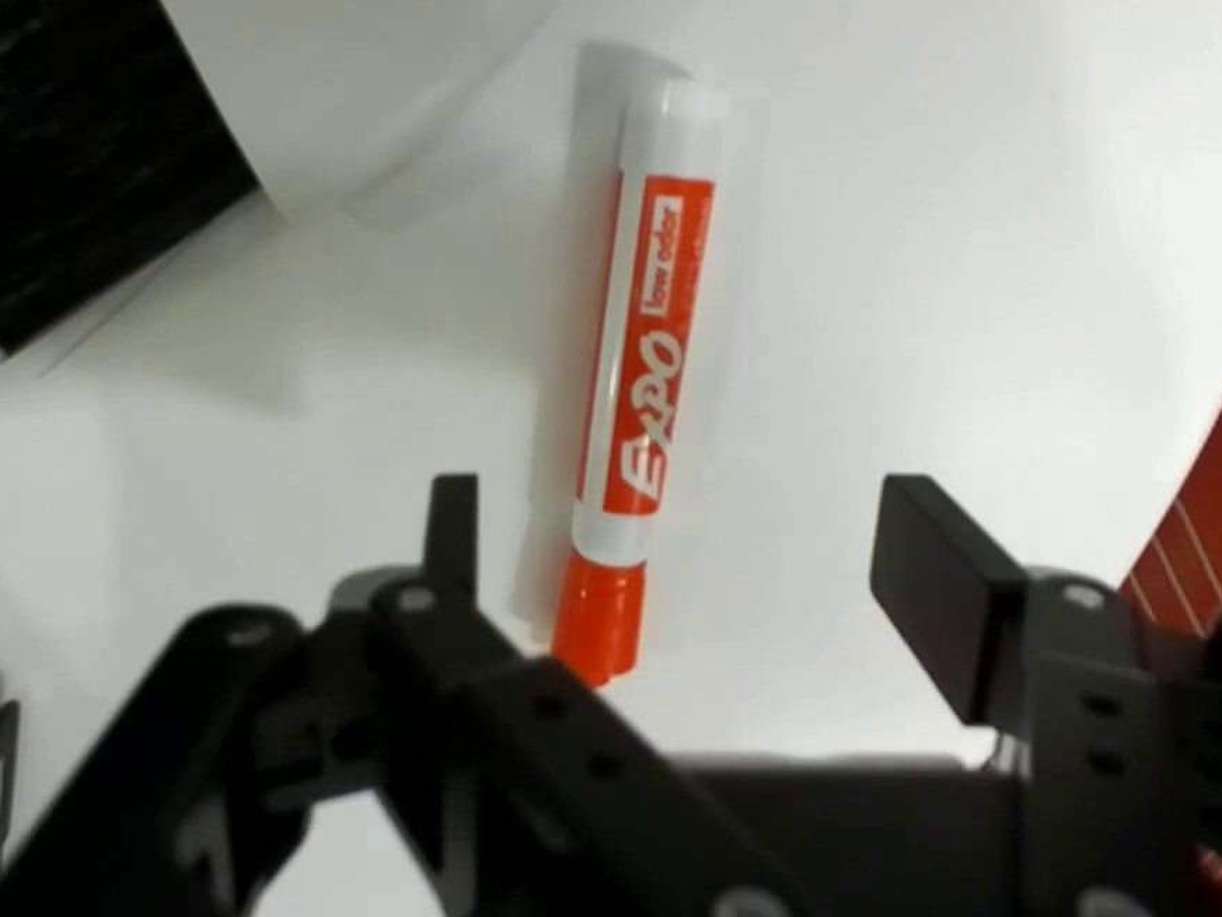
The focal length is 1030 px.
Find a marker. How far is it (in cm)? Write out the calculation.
Location: (676, 119)
Edge pixels: (593, 376), (679, 388)
Size in pixels = √((679 - 593)² + (388 - 376)²) = 87 px
Physical size ≈ 1.7 cm
Distance from the camera = focal length × physical size / size in pixels = 1030 × 1.7 / 87 = 20.1 cm
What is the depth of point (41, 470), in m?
0.21
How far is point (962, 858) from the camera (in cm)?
8.5
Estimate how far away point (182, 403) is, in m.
0.20
